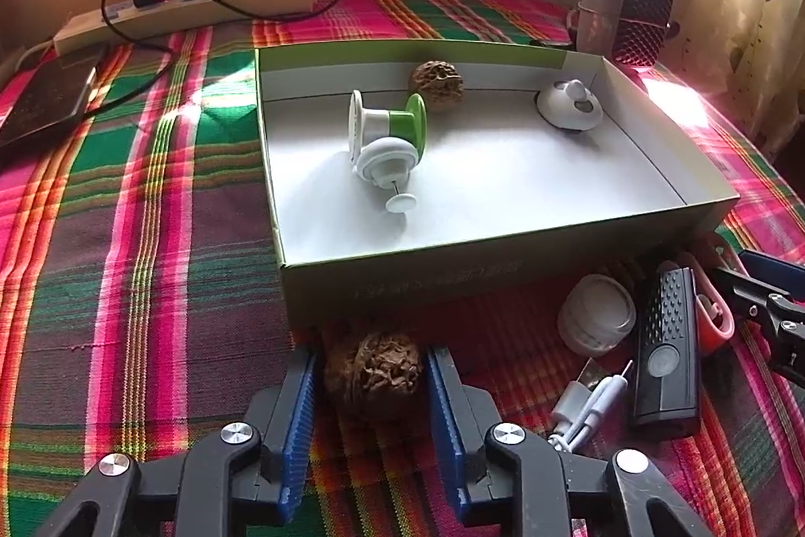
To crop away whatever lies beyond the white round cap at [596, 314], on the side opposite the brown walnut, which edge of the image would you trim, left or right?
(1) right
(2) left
(1) right
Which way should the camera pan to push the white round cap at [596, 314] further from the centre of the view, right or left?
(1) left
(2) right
(1) left
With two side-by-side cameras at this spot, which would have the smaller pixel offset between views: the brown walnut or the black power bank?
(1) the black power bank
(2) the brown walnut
(1) the black power bank
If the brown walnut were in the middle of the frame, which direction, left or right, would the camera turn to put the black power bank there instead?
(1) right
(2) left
(2) left
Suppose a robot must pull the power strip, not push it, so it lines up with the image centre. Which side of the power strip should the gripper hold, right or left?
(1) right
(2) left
(1) right
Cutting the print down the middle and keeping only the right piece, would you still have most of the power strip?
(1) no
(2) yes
(1) no
